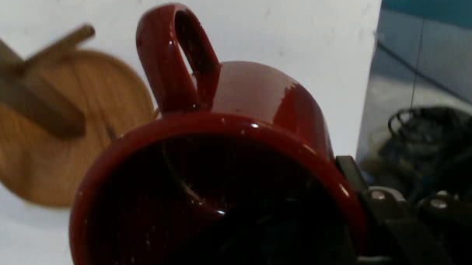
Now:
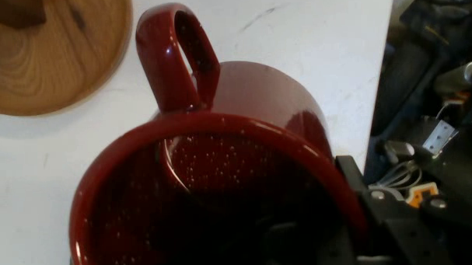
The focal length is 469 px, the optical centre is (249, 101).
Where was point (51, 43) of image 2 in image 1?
[87, 152]
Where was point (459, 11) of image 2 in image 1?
[430, 149]
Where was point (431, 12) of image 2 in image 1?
[405, 148]
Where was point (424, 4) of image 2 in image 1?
[399, 142]
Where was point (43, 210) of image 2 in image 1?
out of view
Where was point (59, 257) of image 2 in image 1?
out of view
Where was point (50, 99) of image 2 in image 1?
hidden
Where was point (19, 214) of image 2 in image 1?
out of view
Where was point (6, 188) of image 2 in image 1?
out of view
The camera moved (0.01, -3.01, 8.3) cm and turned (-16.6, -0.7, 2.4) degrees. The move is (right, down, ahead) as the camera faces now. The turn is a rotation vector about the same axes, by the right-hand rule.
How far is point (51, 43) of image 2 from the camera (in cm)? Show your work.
In image 1: (87, 152)
Lens distortion: small
Without the rotation = (87, 152) rotated by (16.6, 0.7, -2.4) degrees = (91, 22)
Shift in x = 91 - 51 = 40 px
Pixels from centre = 91 - 249 = -158 px
Depth = (focal length * move right - pixels from centre * move ahead) / shift = (469 * 0.01 - (-158) * 8.3) / 40 = (4.69 - (-1311.4)) / 40 = 1316.09 / 40 = 32.9 cm
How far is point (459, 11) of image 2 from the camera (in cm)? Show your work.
In image 1: (430, 149)
Lens distortion: small
Without the rotation = (430, 149) rotated by (16.6, 0.7, -2.4) degrees = (438, 4)
Shift in x = 438 - 459 = -21 px
Pixels from centre = 438 - 249 = 189 px
Depth = (focal length * move right - pixels from centre * move ahead) / shift = (469 * 0.01 - 189 * 8.3) / (-21) = (4.69 - 1568.7) / (-21) = -1564.01 / (-21) = 74.5 cm
